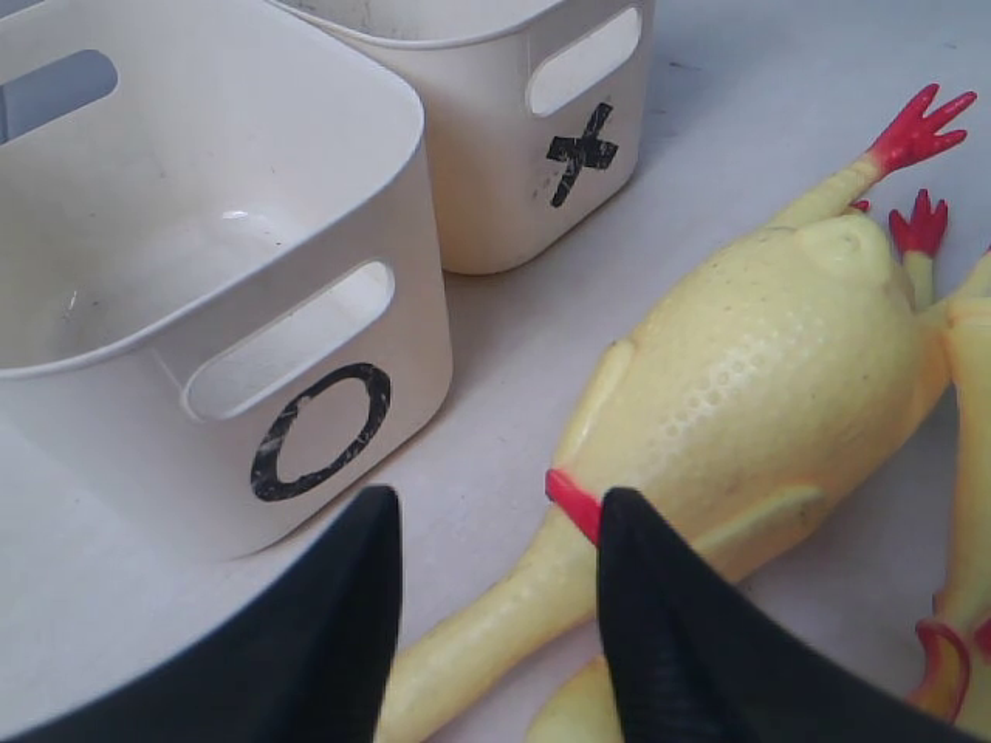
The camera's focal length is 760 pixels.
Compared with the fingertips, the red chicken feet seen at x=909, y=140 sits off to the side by 0.160 metres to the right.
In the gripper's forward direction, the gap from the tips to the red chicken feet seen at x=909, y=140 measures 0.205 metres.
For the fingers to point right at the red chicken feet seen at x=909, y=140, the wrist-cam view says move up.
